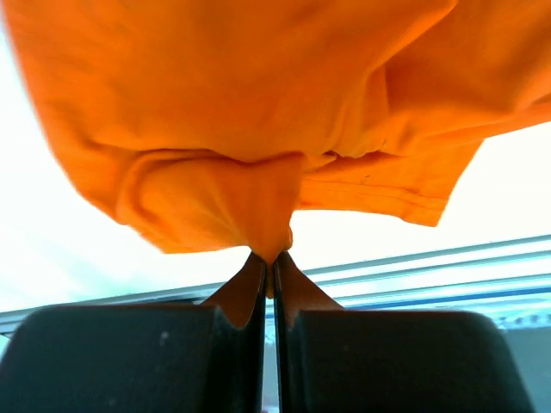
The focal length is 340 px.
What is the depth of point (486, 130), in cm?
14.2
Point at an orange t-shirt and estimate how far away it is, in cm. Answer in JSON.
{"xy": [201, 120], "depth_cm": 15.1}
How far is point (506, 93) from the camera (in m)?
0.124
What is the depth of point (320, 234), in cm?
23.3
